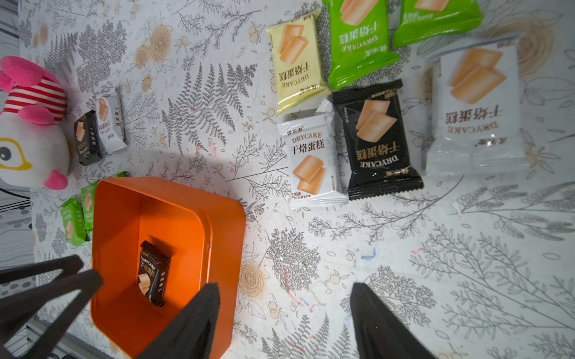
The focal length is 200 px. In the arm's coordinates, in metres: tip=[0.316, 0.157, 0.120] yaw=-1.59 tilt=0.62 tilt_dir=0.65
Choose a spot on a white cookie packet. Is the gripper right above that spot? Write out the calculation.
White cookie packet: pixel (311, 156)
Where the gripper would land: (330, 237)
Gap right in the picture ≈ -0.013 m
Gap up in the picture ≈ 0.072 m
Picture right, in the arm's axes = (cos(yaw), sin(yaw)) = (cos(-1.59), sin(-1.59)) = (-0.019, -1.000)
Picture up, in the arm's axes = (-sin(yaw), cos(yaw)) = (1.000, -0.019)
Move = gap right · picture right + gap up · picture up = -0.013 · (-0.019, -1.000) + 0.072 · (1.000, -0.019) = (0.072, 0.012) m
Goal = tip + move = (0.316, 0.157) + (0.072, 0.012) = (0.388, 0.169) m
Distance to move = √(0.072² + 0.012²) = 0.073 m
Lined up (within 0.02 m)? 0.073 ≥ 0.02, so no
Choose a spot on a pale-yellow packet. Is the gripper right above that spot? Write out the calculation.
Pale-yellow packet: pixel (296, 62)
Where the gripper would land: (330, 237)
Gap right in the picture ≈ -0.028 m
Gap up in the picture ≈ 0.152 m
Picture right, in the arm's axes = (cos(yaw), sin(yaw)) = (cos(-1.59), sin(-1.59)) = (-0.019, -1.000)
Picture up, in the arm's axes = (-sin(yaw), cos(yaw)) = (1.000, -0.019)
Move = gap right · picture right + gap up · picture up = -0.028 · (-0.019, -1.000) + 0.152 · (1.000, -0.019) = (0.153, 0.025) m
Goal = tip + move = (0.316, 0.157) + (0.153, 0.025) = (0.469, 0.182) m
Distance to move = √(0.153² + 0.025²) = 0.155 m
Lined up (within 0.02 m)? 0.155 ≥ 0.02, so no
